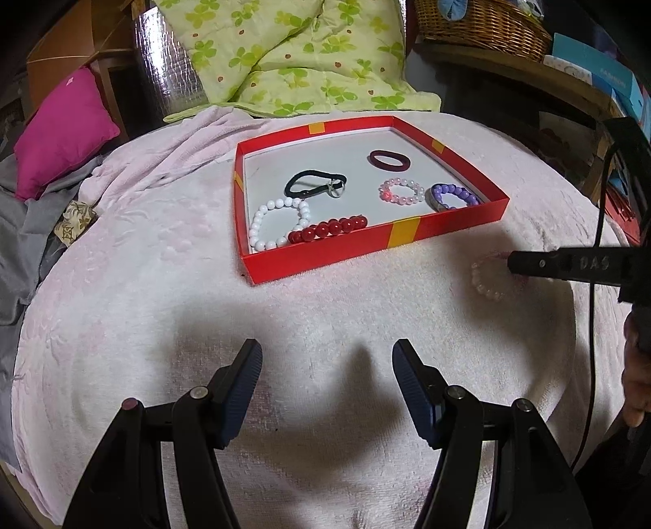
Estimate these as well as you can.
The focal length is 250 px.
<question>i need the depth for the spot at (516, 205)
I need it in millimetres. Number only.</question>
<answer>244</answer>
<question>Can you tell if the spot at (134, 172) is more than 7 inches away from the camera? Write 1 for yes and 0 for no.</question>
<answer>1</answer>
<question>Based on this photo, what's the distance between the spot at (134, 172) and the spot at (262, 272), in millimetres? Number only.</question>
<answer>452</answer>
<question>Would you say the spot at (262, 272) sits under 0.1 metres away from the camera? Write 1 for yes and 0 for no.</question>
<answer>0</answer>
